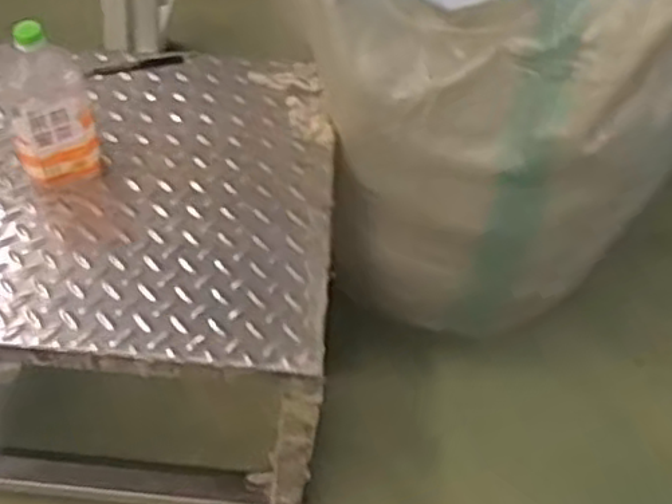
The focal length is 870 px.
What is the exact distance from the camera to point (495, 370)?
1435 mm

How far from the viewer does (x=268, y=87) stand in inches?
46.44

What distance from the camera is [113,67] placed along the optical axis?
3.910 ft

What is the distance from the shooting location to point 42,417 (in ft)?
4.41

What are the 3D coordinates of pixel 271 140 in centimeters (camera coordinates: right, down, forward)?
(-8.4, -14.5, 112.0)

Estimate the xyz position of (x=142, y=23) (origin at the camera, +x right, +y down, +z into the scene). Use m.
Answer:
(-0.376, -0.447, 1.652)

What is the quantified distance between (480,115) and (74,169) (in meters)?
0.49

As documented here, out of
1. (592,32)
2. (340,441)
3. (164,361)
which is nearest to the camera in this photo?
(164,361)

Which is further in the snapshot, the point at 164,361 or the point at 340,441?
the point at 340,441

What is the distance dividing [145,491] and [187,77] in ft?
2.04

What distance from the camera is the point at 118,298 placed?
3.125 feet

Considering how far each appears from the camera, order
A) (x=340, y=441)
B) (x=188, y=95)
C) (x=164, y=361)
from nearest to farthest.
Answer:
(x=164, y=361) → (x=188, y=95) → (x=340, y=441)

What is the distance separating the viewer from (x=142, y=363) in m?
0.91

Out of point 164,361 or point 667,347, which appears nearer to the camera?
point 164,361

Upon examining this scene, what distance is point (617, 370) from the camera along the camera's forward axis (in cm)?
144.9

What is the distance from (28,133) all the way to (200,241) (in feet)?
0.77

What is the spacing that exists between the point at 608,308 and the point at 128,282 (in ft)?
2.76

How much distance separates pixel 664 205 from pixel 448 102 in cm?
80.8

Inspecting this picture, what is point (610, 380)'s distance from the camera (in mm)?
1446

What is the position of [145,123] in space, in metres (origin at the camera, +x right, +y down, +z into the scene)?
(-0.254, -0.172, 1.134)

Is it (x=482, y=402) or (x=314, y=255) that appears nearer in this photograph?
(x=314, y=255)

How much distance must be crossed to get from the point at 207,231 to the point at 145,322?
148 mm

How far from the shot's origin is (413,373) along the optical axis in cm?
141.1
